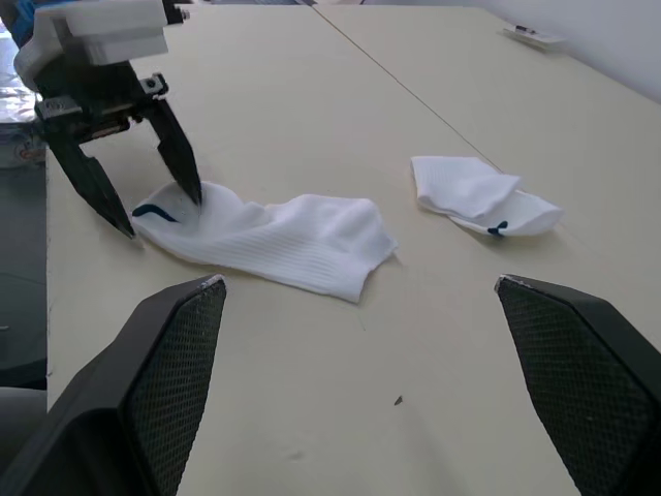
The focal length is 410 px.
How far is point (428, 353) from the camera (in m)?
0.238
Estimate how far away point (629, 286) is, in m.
0.306
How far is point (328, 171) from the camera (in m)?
0.355
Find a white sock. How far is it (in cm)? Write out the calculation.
Pixel: (315, 243)
Edges: (149, 197), (386, 257)
Size in pixels = √((386 - 149)² + (257 - 197)²) = 244 px
Actual size ≈ 17.8 cm
Distance = focal length · actual size / size in pixels = 410 · 17.8 / 244 = 29.9 cm
